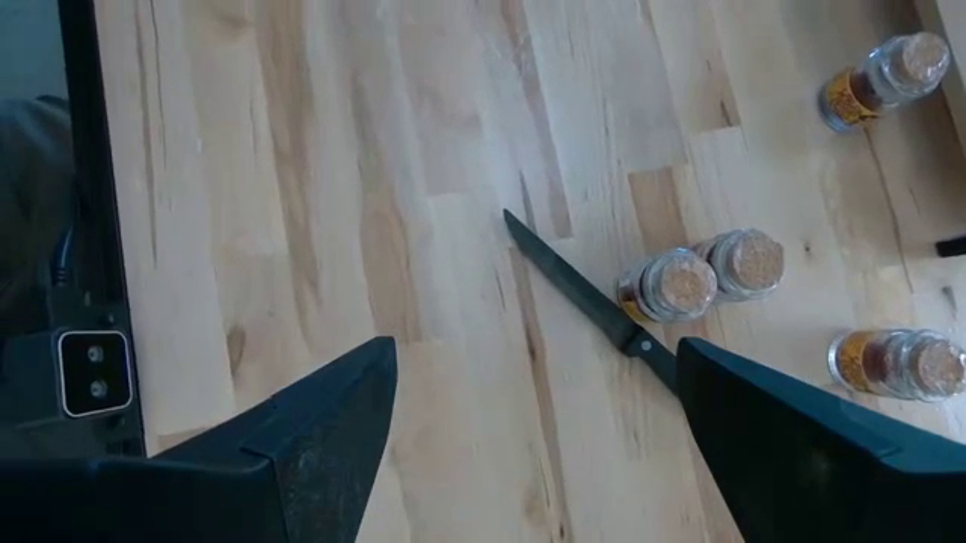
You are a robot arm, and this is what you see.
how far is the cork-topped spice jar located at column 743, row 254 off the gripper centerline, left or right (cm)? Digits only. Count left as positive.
-12.1
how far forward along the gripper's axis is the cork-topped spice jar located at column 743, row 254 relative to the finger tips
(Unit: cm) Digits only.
14.8
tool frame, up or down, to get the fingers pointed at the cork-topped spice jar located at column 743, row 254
down
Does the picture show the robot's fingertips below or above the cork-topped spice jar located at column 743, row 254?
below
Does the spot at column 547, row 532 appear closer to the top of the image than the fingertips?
no
